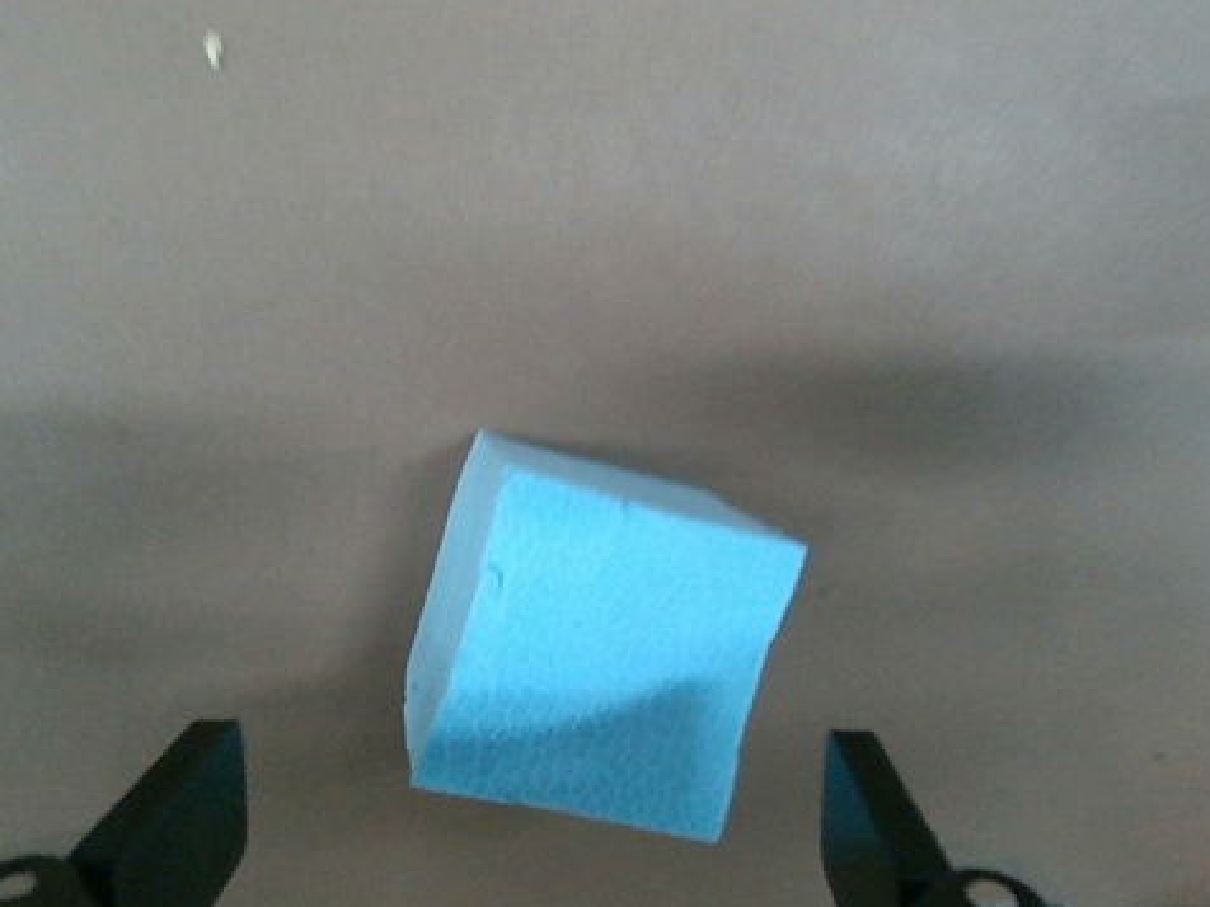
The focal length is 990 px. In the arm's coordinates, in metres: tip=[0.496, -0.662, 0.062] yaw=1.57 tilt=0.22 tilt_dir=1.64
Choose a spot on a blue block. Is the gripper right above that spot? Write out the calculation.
Blue block: at (603, 638)
Where the gripper would land: (535, 787)
Error right in the image ≈ 0.011 m
Error up in the image ≈ 0.025 m
Image right, in the arm's axes = (cos(yaw), sin(yaw)) = (cos(1.57), sin(1.57)) = (0.001, 1.000)
Image up, in the arm's axes = (-sin(yaw), cos(yaw)) = (-1.000, 0.001)
Move = error right * image right + error up * image up = 0.011 * (0.001, 1.000) + 0.025 * (-1.000, 0.001) = (-0.025, 0.011) m
New position = tip + move = (0.496, -0.662) + (-0.025, 0.011) = (0.471, -0.651) m
Distance to move = sqrt((-0.025)^2 + 0.011^2) = 0.027 m
Lined up (within 0.02 m)? 0.027 >= 0.02, so no
